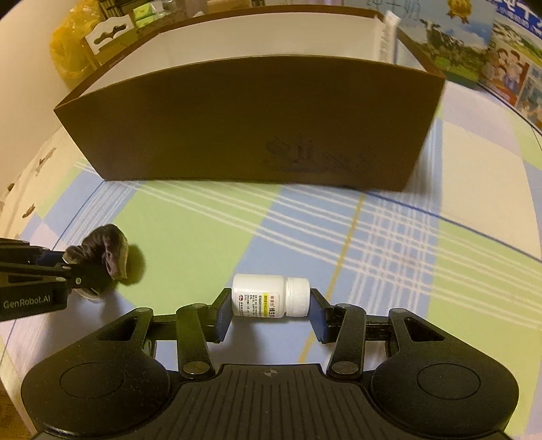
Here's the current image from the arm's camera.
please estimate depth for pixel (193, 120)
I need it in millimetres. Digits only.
175
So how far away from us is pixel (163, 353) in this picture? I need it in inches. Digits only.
6.1
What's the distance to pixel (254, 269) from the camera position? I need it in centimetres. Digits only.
18.8
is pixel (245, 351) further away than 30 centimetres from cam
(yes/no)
no
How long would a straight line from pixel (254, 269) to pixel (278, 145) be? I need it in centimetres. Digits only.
9.6
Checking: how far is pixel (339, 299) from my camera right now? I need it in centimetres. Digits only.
16.9
